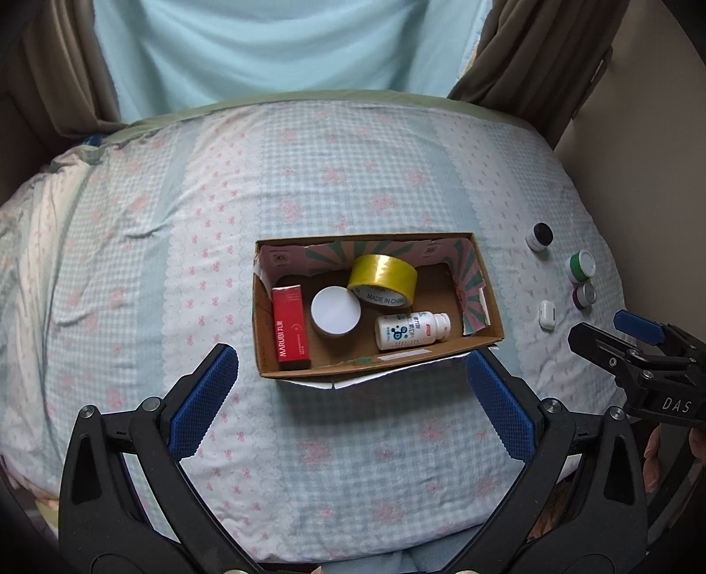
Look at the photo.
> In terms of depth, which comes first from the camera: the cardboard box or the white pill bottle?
cardboard box
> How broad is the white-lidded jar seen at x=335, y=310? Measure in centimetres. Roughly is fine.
7
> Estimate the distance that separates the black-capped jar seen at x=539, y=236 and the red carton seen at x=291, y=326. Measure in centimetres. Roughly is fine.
51
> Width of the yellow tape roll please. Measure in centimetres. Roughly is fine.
9
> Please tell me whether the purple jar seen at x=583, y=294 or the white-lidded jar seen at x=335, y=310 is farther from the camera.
purple jar
